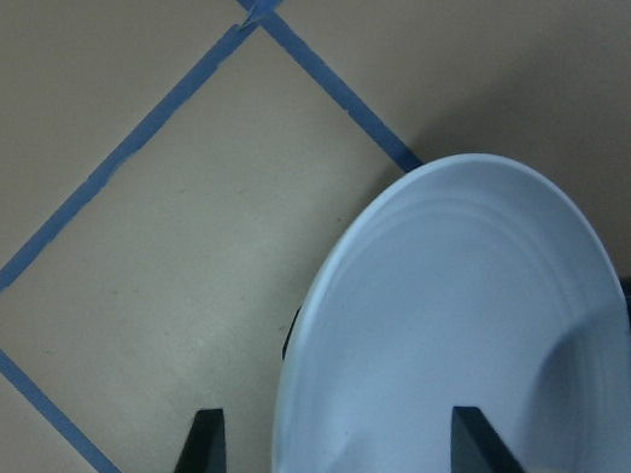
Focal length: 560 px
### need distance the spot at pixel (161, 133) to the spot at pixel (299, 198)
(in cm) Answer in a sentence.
I get 8.1 centimeters.

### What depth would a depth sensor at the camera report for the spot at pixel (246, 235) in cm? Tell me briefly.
Depth: 29.5 centimeters.

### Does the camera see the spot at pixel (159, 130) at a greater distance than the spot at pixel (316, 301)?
Yes

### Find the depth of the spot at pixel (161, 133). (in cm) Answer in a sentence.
I'd estimate 29.3 centimeters.

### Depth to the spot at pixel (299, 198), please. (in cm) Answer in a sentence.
Its depth is about 29.2 centimeters.

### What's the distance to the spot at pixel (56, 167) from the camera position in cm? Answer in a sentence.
Its depth is about 29.6 centimeters.

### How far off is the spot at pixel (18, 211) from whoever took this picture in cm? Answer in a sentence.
It's 29.9 centimeters away.

